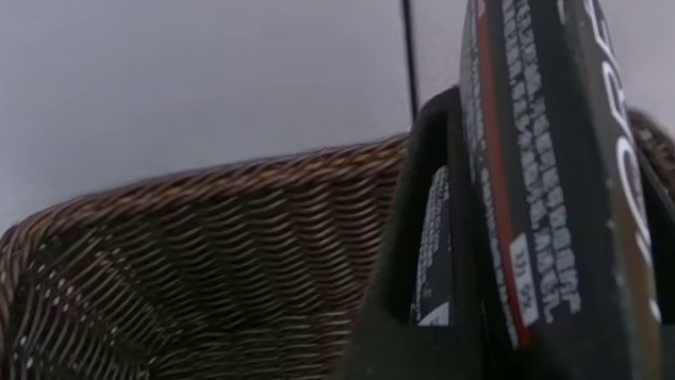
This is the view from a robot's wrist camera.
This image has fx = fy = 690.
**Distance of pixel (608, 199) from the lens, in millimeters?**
61mm.

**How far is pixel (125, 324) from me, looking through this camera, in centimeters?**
35.5cm.

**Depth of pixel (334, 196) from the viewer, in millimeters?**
318mm.

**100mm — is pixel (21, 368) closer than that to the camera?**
No.

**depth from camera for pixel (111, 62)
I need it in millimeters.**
263mm.

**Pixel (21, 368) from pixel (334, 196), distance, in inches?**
5.4in.

